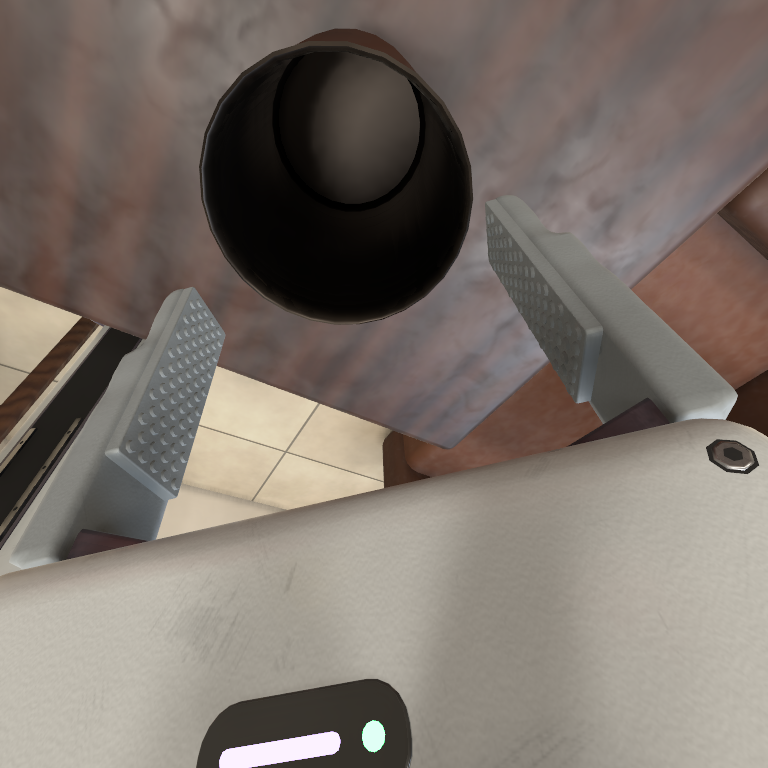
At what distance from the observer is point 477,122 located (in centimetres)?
24.9

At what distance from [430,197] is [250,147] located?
0.299 ft

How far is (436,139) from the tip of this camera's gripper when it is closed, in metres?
0.110

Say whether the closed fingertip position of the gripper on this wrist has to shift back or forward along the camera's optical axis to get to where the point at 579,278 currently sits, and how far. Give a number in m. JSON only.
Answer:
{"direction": "back", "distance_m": 0.053}

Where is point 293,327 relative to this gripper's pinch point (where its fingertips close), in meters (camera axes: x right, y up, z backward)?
(-0.065, 0.010, -0.209)

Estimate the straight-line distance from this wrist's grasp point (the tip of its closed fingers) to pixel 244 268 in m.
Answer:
0.050

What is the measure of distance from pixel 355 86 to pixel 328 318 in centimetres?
15.2

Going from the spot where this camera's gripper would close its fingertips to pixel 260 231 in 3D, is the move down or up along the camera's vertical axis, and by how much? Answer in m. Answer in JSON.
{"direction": "up", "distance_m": 0.033}

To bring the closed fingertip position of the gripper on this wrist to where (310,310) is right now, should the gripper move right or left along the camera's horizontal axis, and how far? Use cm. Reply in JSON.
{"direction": "left", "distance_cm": 1.9}

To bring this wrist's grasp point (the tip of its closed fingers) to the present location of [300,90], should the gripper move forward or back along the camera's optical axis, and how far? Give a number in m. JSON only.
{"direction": "forward", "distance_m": 0.092}

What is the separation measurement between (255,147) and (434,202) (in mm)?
94

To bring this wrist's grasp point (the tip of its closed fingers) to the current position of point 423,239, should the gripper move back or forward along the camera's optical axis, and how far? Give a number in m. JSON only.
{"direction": "forward", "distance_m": 0.056}

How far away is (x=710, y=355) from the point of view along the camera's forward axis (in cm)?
113.4

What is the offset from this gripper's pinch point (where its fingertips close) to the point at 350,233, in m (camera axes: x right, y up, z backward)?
(-0.007, 0.054, -0.106)

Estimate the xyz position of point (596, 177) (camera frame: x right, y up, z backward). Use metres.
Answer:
(0.145, 0.141, -0.274)

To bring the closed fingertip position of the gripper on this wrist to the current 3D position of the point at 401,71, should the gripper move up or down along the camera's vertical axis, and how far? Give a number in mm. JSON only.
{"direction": "up", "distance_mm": 54}

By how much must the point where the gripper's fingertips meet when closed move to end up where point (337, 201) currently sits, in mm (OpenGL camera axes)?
(-18, 86, -135)

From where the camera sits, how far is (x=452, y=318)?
1.143 feet

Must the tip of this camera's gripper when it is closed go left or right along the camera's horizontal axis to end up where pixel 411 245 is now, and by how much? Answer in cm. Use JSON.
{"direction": "right", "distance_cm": 2.8}

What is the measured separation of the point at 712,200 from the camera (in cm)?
28.7
